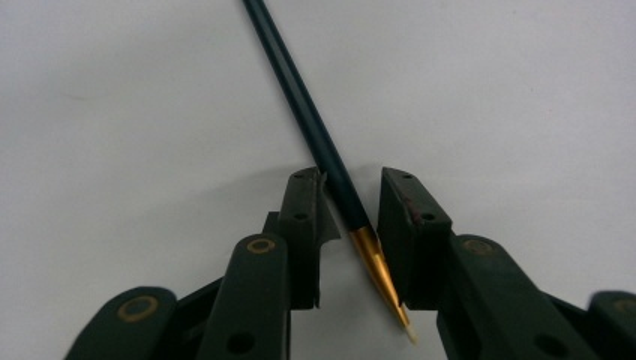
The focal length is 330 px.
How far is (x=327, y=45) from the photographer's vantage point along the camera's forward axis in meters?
0.110

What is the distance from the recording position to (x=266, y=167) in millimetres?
111

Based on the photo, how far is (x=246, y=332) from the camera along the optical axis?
4.9 centimetres

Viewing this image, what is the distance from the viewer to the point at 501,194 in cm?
11.4

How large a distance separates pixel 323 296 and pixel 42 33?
5.09 inches

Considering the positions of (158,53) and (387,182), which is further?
(158,53)

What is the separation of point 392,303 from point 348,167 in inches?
1.90

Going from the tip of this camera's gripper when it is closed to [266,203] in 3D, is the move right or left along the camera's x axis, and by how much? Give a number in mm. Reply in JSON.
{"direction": "left", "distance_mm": 27}

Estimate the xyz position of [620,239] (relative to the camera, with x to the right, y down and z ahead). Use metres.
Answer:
(0.108, 0.021, 0.115)

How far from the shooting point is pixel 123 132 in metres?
0.109

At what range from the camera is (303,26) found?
0.360 feet

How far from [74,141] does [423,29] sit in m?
0.125

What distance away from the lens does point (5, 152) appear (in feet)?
0.356

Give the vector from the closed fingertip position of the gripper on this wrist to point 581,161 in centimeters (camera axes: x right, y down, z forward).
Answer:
(8.3, -1.4, 0.0)

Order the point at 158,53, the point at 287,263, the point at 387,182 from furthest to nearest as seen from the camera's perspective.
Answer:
the point at 158,53, the point at 387,182, the point at 287,263

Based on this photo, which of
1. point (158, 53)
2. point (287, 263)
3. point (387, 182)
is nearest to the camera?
point (287, 263)

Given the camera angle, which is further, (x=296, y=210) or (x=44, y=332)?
(x=44, y=332)

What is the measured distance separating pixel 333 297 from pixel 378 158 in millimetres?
51

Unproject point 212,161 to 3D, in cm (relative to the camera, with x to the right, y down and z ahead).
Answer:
(-3.6, -0.6, 11.1)

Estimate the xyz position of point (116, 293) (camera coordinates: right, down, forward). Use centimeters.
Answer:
(-6.9, 3.9, 11.1)

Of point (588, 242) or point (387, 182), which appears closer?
point (387, 182)

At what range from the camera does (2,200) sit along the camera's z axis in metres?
0.109

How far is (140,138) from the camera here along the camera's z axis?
110 millimetres

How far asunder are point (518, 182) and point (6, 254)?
177mm

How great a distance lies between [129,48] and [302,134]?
0.212 feet

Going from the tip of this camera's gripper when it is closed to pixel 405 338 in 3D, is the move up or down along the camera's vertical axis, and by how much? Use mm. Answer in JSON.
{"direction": "down", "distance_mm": 48}

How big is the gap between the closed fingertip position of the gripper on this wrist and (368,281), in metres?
0.029
